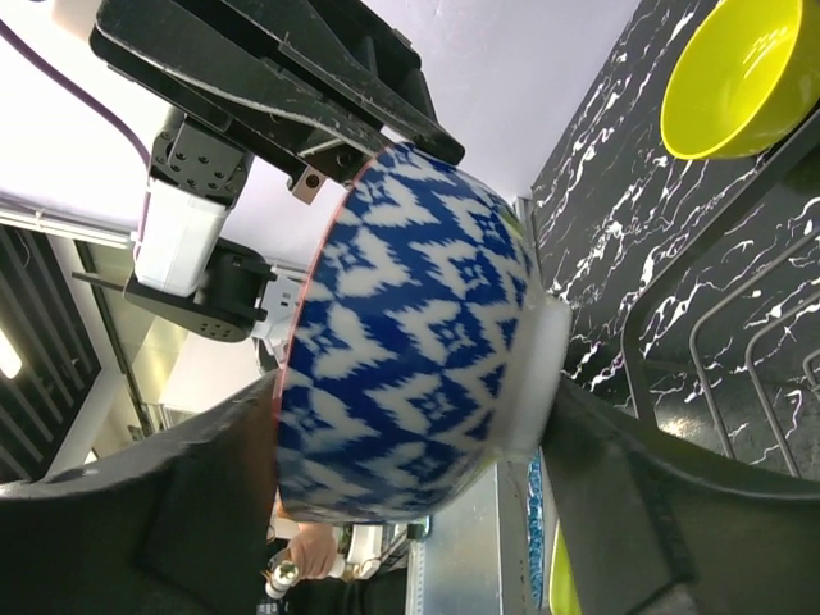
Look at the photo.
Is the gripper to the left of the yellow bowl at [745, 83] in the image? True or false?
True.
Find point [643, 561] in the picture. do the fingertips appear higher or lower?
Higher.
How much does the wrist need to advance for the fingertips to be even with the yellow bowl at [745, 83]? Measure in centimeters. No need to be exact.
27 cm.
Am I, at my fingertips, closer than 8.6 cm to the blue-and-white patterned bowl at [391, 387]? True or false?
True.
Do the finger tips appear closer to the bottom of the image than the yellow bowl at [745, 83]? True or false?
True.
